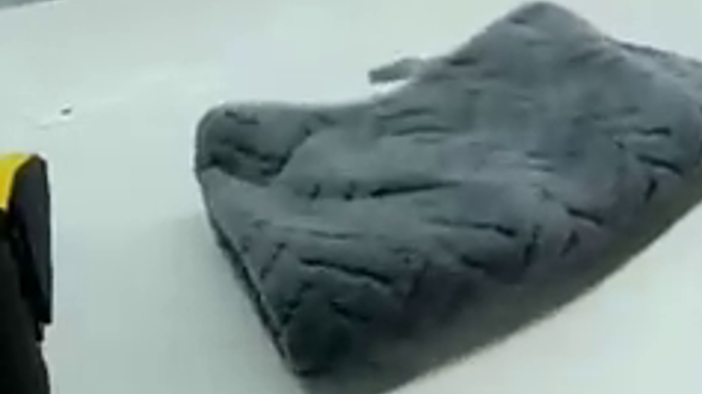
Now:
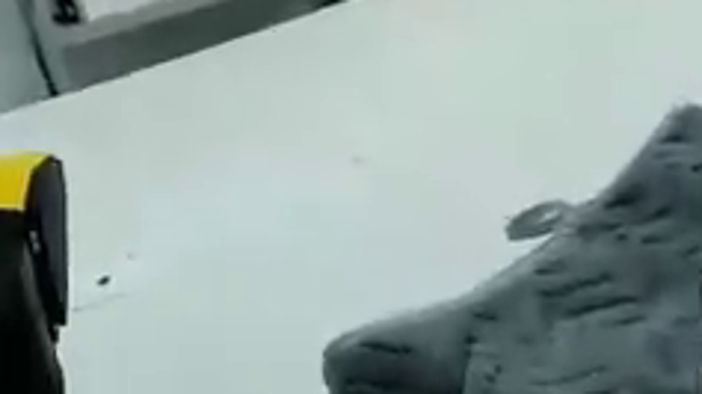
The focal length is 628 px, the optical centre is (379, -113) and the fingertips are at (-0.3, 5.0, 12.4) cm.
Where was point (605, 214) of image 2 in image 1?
[448, 69]
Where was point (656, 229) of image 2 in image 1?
[484, 85]
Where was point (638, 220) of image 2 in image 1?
[473, 77]
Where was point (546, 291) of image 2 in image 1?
[381, 116]
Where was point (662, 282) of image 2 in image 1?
[473, 118]
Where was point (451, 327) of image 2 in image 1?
[296, 121]
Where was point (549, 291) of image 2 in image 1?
[383, 116]
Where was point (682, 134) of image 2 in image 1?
[526, 20]
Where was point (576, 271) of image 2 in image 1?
[405, 103]
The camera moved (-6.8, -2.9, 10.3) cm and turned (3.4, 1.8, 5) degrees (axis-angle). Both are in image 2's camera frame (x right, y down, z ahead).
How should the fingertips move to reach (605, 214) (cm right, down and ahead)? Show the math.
Same point in image 1: (448, 69)
Lens distortion: too large to triangulate
Estimated depth ~ 25.3 cm
Right of the camera ~ 10.7 cm
Down from the camera ~ 15.5 cm
Offset = (right, down, depth) - fingertips = (10.7, 15.5, 25.3) - (-0.3, 5.0, 12.4) = (11.0, 10.5, 12.9) cm
Between the fingers? no
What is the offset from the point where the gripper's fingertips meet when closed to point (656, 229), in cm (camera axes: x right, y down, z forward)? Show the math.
Same point in image 1: (484, 85)
Lens distortion: too large to triangulate
Estimated depth ~ 23.3 cm
Right of the camera ~ 12.5 cm
Down from the camera ~ 15.5 cm
Offset = (right, down, depth) - fingertips = (12.5, 15.5, 23.3) - (-0.3, 5.0, 12.4) = (12.8, 10.5, 10.9) cm
Between the fingers? no
